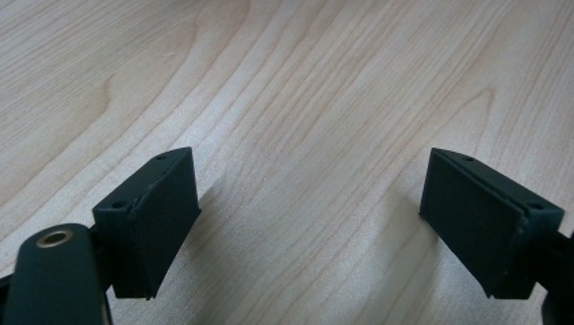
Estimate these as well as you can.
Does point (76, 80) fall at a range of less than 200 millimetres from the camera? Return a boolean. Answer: True
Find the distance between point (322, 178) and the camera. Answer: About 108 millimetres
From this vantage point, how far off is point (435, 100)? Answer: About 124 millimetres
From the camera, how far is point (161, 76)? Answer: About 128 millimetres
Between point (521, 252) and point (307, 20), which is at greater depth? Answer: Point (307, 20)
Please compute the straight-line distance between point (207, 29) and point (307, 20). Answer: About 49 millimetres
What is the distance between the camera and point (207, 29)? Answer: About 141 millimetres
